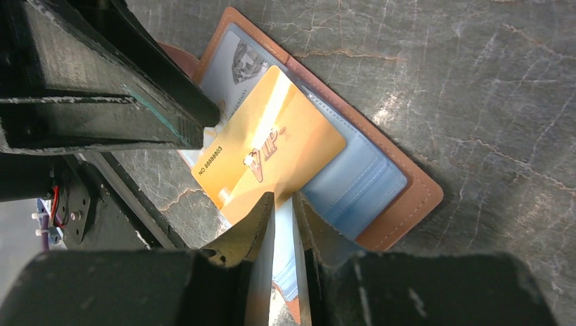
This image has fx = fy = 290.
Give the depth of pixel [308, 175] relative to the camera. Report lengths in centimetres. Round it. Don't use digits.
fifteen centimetres
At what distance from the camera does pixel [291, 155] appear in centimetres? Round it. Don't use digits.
fifteen centimetres
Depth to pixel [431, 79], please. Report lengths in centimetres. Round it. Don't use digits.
twelve centimetres
